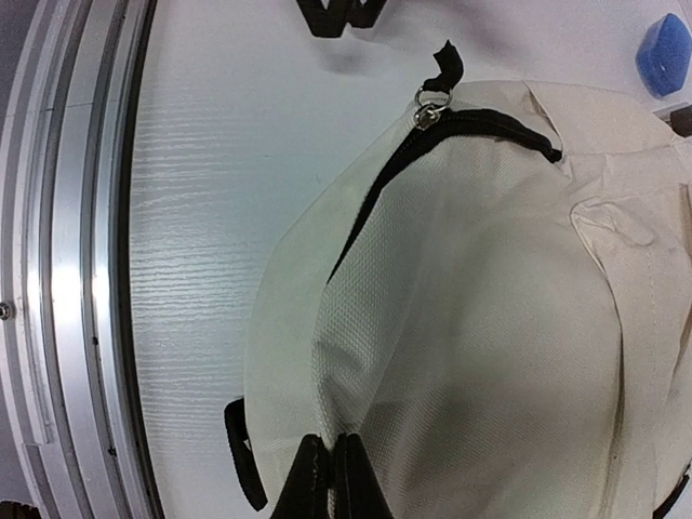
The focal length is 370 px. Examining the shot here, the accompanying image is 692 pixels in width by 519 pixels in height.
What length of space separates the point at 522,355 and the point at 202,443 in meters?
0.19

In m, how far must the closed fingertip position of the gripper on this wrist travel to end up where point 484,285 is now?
0.12

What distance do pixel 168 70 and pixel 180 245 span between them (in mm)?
109

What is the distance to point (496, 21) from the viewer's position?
0.24 m

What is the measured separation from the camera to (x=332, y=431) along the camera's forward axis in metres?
0.09

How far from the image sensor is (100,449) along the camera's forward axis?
17.0 centimetres

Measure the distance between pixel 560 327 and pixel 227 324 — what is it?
187 millimetres

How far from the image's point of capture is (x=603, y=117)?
0.18 metres

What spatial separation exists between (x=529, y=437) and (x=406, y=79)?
0.746ft

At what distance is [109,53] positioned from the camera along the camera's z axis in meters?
0.18

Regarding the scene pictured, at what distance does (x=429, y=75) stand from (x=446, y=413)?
0.20 m

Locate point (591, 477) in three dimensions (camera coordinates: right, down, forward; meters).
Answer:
(0.164, 0.140, 0.173)

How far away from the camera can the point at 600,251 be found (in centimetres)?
19.6

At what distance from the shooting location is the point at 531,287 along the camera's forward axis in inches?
7.21

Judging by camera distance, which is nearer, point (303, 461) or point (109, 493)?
point (303, 461)

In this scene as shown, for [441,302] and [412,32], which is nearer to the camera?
[441,302]

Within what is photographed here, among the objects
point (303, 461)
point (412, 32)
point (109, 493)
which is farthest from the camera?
point (412, 32)

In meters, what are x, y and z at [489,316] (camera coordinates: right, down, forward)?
(0.076, 0.028, 0.176)

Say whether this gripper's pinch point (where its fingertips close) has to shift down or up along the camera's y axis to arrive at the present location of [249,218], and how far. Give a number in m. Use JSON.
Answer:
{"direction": "up", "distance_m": 0.074}

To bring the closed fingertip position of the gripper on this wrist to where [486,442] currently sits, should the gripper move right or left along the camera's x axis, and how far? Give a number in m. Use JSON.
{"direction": "right", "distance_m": 0.072}

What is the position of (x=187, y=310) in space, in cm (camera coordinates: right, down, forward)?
(-8.3, 2.8, 19.3)

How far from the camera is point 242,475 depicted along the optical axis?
0.624 feet

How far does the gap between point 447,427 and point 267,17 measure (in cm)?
25.8

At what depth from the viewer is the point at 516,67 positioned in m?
0.24

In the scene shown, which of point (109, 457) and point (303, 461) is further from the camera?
point (109, 457)

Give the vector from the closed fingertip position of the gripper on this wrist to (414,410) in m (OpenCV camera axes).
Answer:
(0.031, 0.014, 0.058)

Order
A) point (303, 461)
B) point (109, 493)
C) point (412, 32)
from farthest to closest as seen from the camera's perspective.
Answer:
point (412, 32), point (109, 493), point (303, 461)
